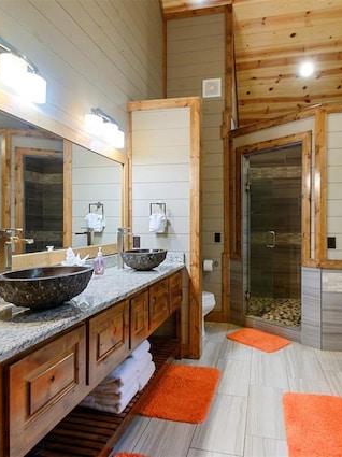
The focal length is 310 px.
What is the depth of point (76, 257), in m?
1.97
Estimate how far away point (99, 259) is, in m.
2.11
